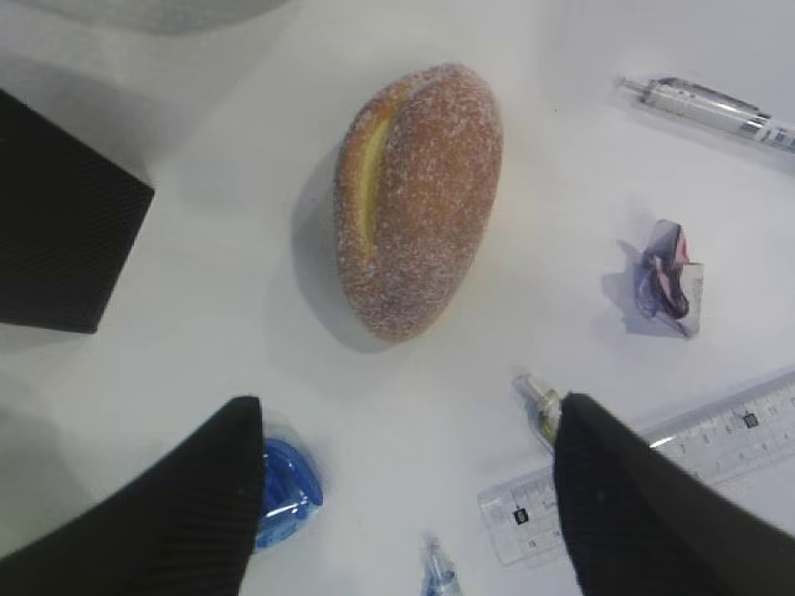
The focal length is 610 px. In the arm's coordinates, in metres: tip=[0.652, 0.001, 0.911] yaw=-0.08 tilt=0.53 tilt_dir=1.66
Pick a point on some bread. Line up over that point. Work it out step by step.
Bread: pixel (420, 155)
Going straight down, the gripper lands at: (437, 404)
Offset right in the image ~ -0.003 m
Offset up in the image ~ 0.088 m
Image right, in the arm's axes = (cos(yaw), sin(yaw)) = (cos(-0.08), sin(-0.08)) = (0.997, -0.080)
Image up, in the arm's axes = (-sin(yaw), cos(yaw)) = (0.080, 0.997)
Move = offset right * image right + offset up * image up = -0.003 * (0.997, -0.080) + 0.088 * (0.080, 0.997) = (0.004, 0.088) m
Target = tip + move = (0.652, 0.001) + (0.004, 0.088) = (0.656, 0.089) m
Length of the move = sqrt(0.004**2 + 0.088**2) = 0.088 m
Lined up before the move (within 0.02 m)? 0.088 >= 0.02, so no
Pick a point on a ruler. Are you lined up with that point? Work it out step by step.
Ruler: pixel (738, 435)
Going straight down, the gripper lands at: (437, 404)
Offset right in the image ~ 0.120 m
Offset up in the image ~ -0.010 m
Image right, in the arm's axes = (cos(yaw), sin(yaw)) = (cos(-0.08), sin(-0.08)) = (0.997, -0.080)
Image up, in the arm's axes = (-sin(yaw), cos(yaw)) = (0.080, 0.997)
Move = offset right * image right + offset up * image up = 0.120 * (0.997, -0.080) + (-0.010) * (0.080, 0.997) = (0.119, -0.020) m
Target = tip + move = (0.652, 0.001) + (0.119, -0.020) = (0.771, -0.019) m
Length of the move = sqrt(0.119**2 + (-0.020)**2) = 0.121 m
Lined up (within 0.02 m)? 0.121 >= 0.02, so no
